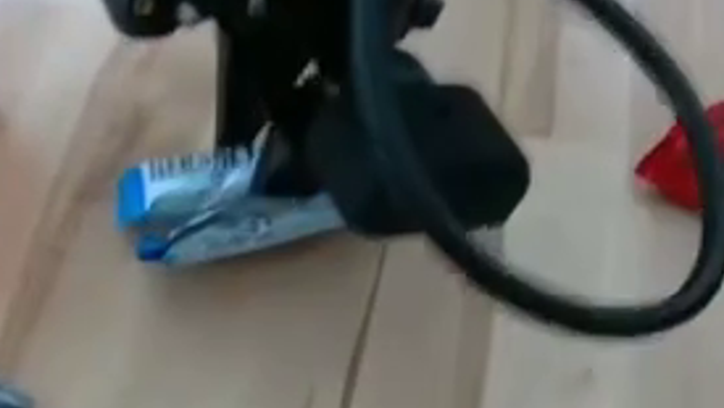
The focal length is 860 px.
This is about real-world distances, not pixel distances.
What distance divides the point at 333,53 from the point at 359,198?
0.06 meters

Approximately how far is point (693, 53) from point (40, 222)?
0.956 ft

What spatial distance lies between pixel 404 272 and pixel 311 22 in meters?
0.10

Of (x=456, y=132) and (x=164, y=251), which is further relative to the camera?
(x=164, y=251)

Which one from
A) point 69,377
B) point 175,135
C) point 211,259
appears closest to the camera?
point 69,377

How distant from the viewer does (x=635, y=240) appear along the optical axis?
32.8cm

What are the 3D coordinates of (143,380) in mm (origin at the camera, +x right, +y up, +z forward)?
(-77, -62, 294)

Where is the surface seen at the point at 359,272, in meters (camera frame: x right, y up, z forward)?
(-0.001, -0.026, 0.322)

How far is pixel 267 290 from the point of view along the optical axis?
12.49 inches

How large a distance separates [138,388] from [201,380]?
2.2 cm

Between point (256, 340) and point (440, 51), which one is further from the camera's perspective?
point (440, 51)

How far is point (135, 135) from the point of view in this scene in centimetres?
37.1

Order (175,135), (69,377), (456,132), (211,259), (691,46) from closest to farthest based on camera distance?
(456,132)
(69,377)
(211,259)
(175,135)
(691,46)

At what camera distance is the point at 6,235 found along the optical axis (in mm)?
337

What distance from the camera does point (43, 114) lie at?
1.248 feet

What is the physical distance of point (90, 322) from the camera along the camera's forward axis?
1.018ft

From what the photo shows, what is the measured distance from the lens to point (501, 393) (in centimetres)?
28.7

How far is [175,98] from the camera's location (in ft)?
1.26

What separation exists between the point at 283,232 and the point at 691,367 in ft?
0.50

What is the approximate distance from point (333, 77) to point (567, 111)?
143 millimetres

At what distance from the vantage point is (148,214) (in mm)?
327

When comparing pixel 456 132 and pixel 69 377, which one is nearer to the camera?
pixel 456 132

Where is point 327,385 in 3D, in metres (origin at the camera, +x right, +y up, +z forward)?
(-0.012, -0.063, 0.291)
